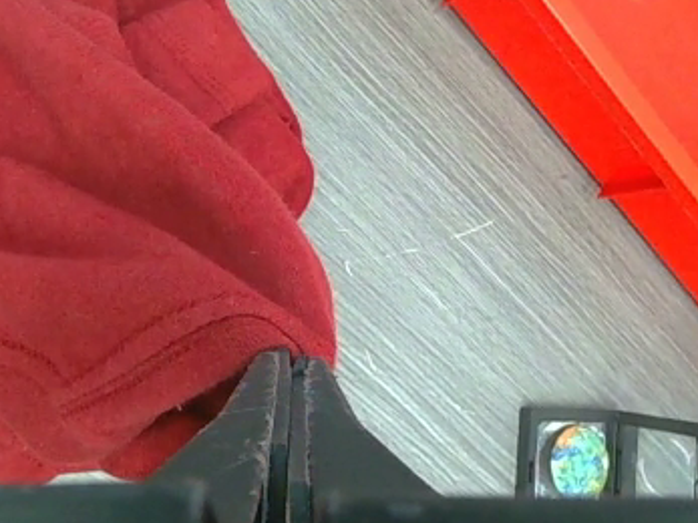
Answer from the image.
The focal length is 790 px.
Given the point at <463, 320> and the point at <692, 284>, return the one farther from the camera.
A: the point at <463, 320> B: the point at <692, 284>
B
The point at <425, 85> is less than 20 cm from camera, true?
A: No B: Yes
A
Does the point at <216, 75> or the point at <477, 169> sit farther from the camera?
A: the point at <477, 169> B: the point at <216, 75>
A
